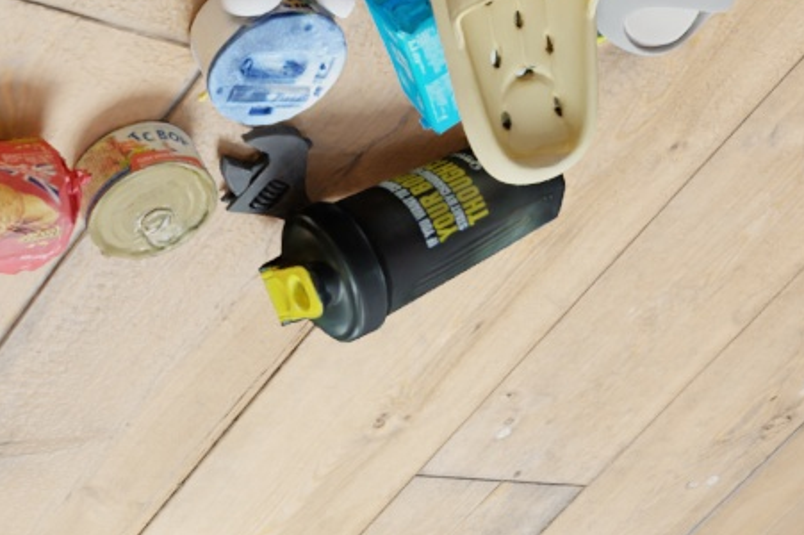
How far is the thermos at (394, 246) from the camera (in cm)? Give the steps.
Edge pixels: (318, 328), (560, 177)
True span parallel to the image plane ~ 19.7 cm
Apparent span = sqrt((560 - 318)**2 + (328 - 177)**2) = 285 px
Focal length ~ 1640 px
Distance from the camera = focal length * true span / apparent span = 1640 * 19.7 / 285 = 113.4 cm
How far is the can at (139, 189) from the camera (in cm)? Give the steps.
Edge pixels: (82, 189), (219, 189)
True span parallel to the image plane ~ 8.6 cm
Apparent span = 219 - 82 = 137 px
Distance from the camera = focal length * true span / apparent span = 1640 * 8.6 / 137 = 102.9 cm
